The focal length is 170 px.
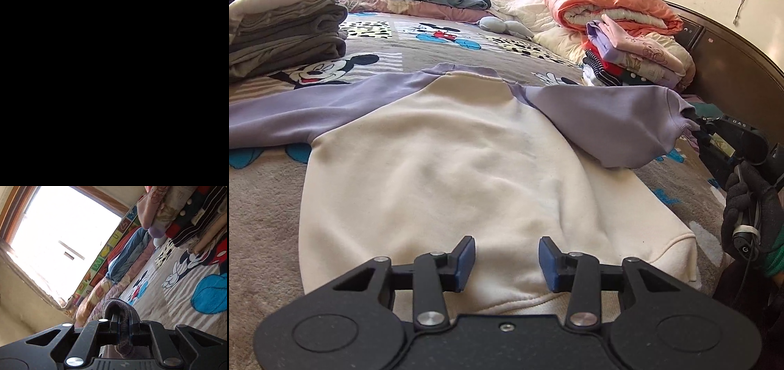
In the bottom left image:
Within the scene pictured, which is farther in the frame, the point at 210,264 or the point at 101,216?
the point at 101,216

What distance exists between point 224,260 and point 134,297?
0.56 meters

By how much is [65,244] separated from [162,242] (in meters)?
1.35

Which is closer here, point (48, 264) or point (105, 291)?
point (105, 291)

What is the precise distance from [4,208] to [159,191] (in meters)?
2.32

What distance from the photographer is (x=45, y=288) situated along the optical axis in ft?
6.37

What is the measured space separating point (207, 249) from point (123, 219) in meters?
1.46

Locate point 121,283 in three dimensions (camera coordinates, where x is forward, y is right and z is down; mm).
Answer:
(1360, 68, 42)

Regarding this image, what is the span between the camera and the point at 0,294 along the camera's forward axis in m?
2.32

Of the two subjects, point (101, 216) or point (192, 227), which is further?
point (101, 216)

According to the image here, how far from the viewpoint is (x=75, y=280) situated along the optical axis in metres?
2.03

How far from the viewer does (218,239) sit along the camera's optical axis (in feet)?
1.02

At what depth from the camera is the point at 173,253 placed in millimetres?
608

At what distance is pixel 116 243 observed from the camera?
1.77 m

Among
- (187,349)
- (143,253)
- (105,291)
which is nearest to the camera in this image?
(187,349)

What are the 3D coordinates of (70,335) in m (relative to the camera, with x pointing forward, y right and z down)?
(0.082, -0.023, 0.030)

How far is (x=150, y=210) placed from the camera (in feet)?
1.12

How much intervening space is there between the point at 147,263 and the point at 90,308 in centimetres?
73.8

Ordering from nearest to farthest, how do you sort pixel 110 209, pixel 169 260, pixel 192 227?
pixel 192 227, pixel 169 260, pixel 110 209

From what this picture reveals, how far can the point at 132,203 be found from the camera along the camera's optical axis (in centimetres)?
167.4

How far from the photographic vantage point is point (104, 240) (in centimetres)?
190.5

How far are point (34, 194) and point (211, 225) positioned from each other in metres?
2.32

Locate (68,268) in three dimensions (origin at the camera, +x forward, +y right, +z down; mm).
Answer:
(2027, -565, -112)
